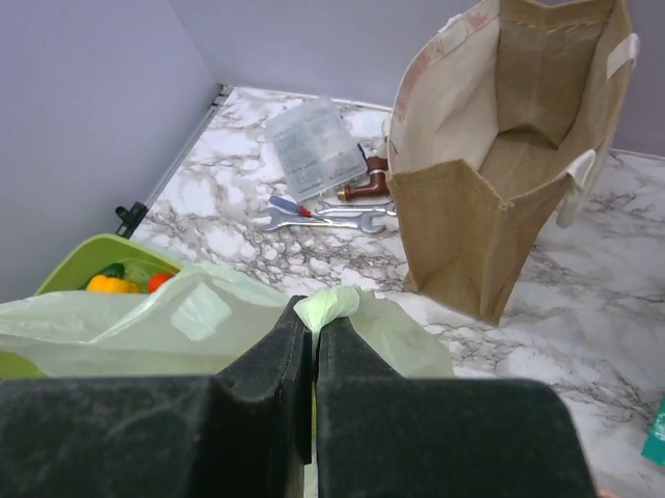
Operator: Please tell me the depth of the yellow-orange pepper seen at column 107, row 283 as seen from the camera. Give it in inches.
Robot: 25 in
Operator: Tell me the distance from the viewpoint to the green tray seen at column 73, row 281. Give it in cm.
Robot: 69 cm
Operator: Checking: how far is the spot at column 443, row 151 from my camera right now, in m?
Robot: 0.60 m
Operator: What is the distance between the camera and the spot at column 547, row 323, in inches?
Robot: 21 in
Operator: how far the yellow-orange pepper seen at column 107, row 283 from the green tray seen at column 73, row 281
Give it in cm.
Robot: 10 cm
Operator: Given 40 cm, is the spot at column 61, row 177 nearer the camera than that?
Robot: No
